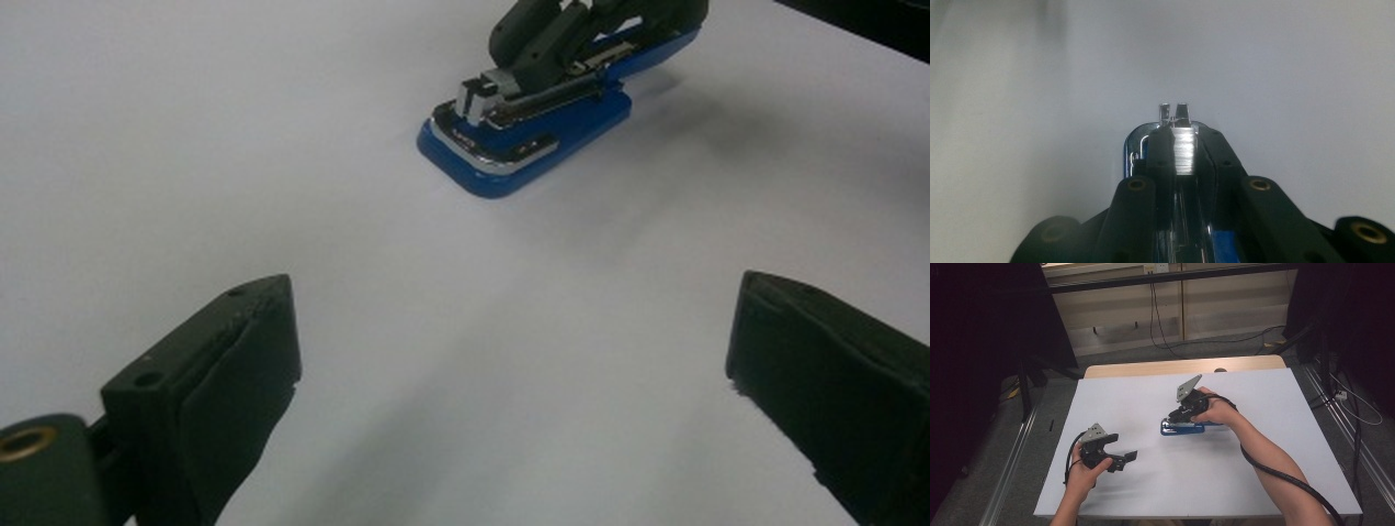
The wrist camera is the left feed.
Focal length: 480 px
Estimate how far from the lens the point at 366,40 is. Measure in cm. 30cm from the camera.
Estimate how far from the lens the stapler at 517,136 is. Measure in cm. 23cm from the camera.
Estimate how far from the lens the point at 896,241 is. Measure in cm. 25cm from the camera.
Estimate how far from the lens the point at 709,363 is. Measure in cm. 18cm from the camera.
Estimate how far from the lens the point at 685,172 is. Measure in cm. 26cm from the camera.
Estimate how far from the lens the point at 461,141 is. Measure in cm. 22cm from the camera.
